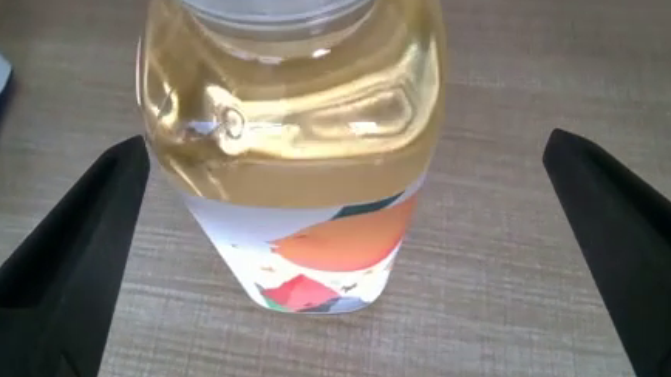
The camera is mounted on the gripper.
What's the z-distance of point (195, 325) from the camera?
21.0 centimeters

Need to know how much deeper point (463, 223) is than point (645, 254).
14.5 centimeters

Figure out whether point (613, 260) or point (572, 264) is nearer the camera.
Point (613, 260)

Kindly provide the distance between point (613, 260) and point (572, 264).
14.0 centimeters

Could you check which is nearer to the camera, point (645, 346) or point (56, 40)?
Point (645, 346)

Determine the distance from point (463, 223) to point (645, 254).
14.5 centimeters

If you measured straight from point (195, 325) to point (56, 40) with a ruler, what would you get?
18.1 centimeters

